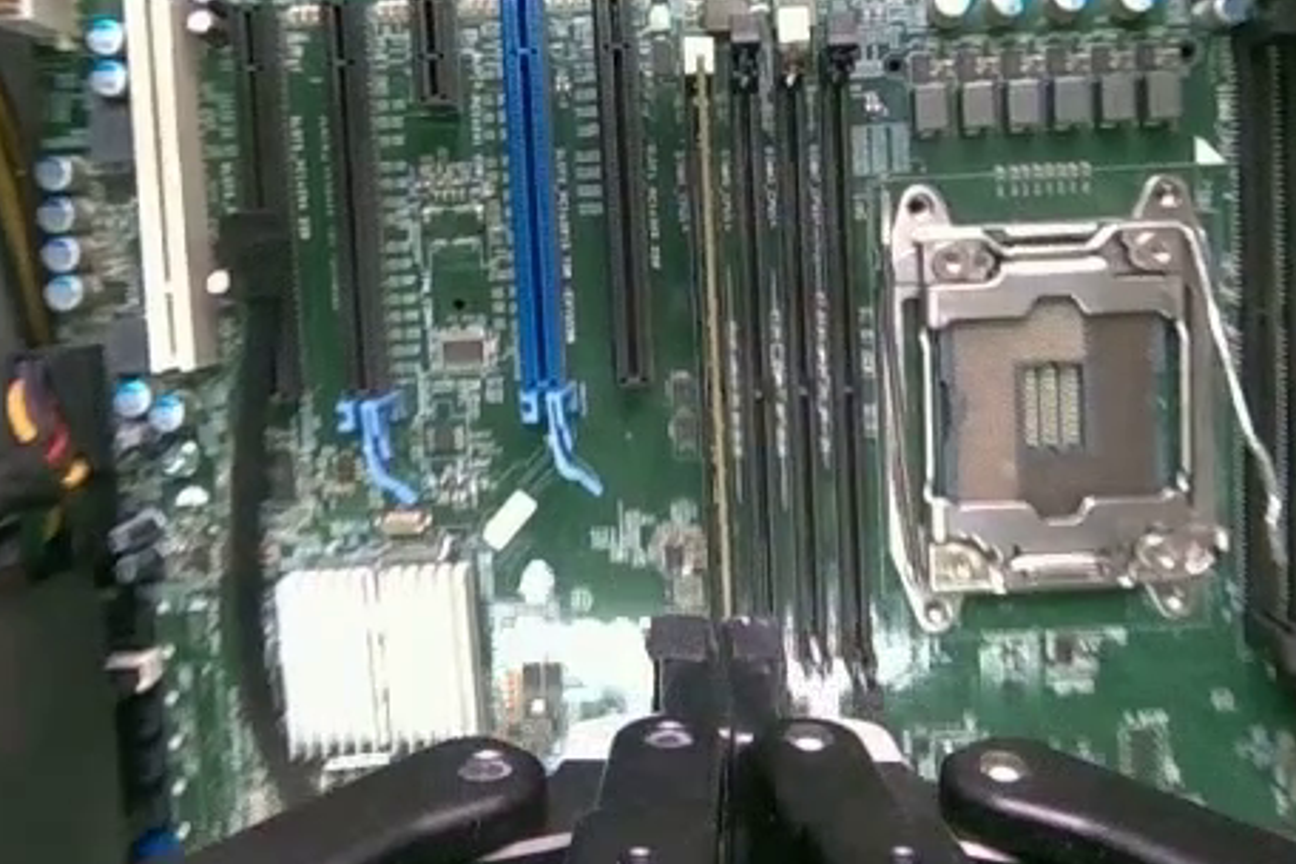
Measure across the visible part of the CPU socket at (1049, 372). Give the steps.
Physical size ~ 8.3 cm
Endpoints: (1043, 225), (1059, 589)
Size in pixels = sqrt((1059 - 1043)**2 + (589 - 225)**2) = 364 px
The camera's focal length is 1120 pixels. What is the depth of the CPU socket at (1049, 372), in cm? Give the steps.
Depth = focal length * physical size / size in pixels = 1120 * 8.3 / 364 = 25.5 cm
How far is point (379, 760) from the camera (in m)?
0.259
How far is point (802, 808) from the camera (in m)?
0.095
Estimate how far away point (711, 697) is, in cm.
12.3
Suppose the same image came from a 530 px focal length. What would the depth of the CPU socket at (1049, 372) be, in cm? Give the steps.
Depth = focal length * physical size / size in pixels = 530 * 8.3 / 364 = 12.1 cm
